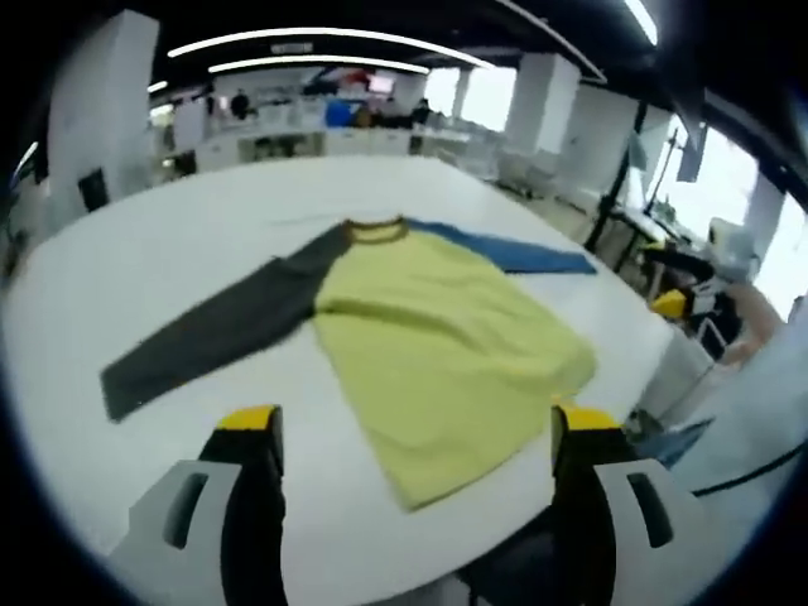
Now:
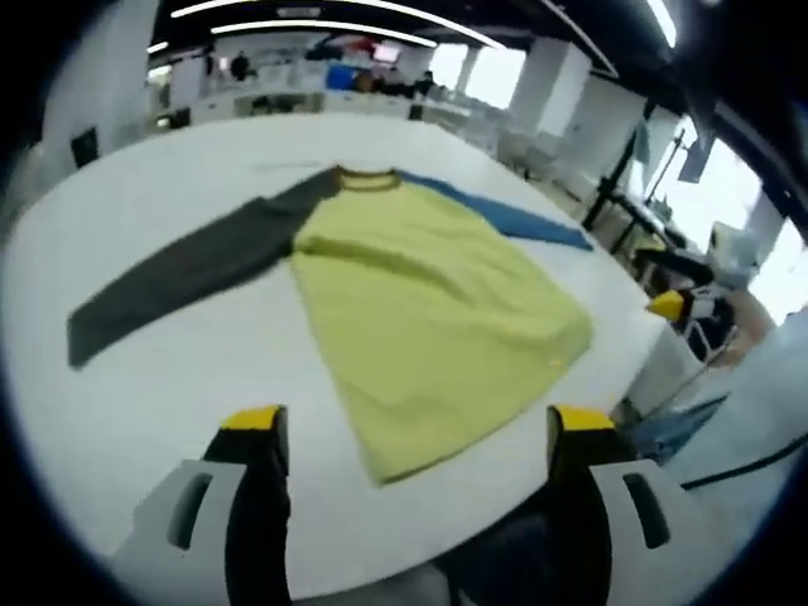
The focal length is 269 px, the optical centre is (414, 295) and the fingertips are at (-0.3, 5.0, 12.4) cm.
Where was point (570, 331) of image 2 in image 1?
[569, 367]
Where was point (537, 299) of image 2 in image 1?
[538, 338]
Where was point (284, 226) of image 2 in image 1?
[304, 288]
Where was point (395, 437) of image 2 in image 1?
[418, 471]
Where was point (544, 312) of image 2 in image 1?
[546, 350]
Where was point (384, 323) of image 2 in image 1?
[402, 376]
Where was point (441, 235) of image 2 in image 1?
[448, 284]
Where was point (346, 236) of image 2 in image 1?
[362, 294]
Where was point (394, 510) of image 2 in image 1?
[421, 531]
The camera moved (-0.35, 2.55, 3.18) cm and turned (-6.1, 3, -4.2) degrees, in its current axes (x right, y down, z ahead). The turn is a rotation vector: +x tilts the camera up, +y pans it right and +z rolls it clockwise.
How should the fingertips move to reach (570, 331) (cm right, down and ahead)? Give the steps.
Match in image 1: (569, 367)
Lens distortion: too large to triangulate
Depth by eye ≈ 27.4 cm
Right of the camera ≈ 18.1 cm
Down from the camera ≈ 4.2 cm
Offset = (right, down, depth) − fingertips = (18.1, 4.2, 27.4) − (-0.3, 5.0, 12.4) = (18.4, -0.8, 15.0) cm
Between the fingers? no
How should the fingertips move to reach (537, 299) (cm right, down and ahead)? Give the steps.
Match in image 1: (538, 338)
Lens distortion: too large to triangulate
Depth by eye ≈ 30.5 cm
Right of the camera ≈ 15.0 cm
Down from the camera ≈ 0.5 cm
Offset = (right, down, depth) − fingertips = (15.0, 0.5, 30.5) − (-0.3, 5.0, 12.4) = (15.3, -4.5, 18.1) cm
Between the fingers? no
